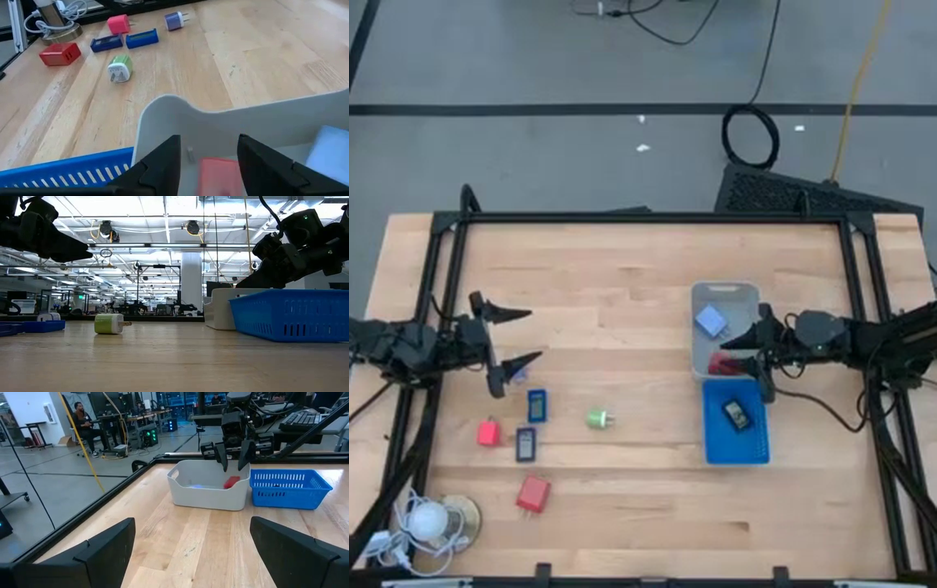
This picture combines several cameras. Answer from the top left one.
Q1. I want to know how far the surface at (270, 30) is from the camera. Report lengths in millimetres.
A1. Around 377 millimetres

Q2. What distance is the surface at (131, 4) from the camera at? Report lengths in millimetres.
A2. Around 586 millimetres

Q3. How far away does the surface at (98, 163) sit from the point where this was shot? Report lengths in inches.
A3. Around 6.1 inches

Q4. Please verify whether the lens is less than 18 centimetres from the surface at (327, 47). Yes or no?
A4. No

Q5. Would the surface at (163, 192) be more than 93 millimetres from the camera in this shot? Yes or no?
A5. No

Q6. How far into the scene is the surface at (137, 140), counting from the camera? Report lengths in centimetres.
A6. Around 12.3 centimetres

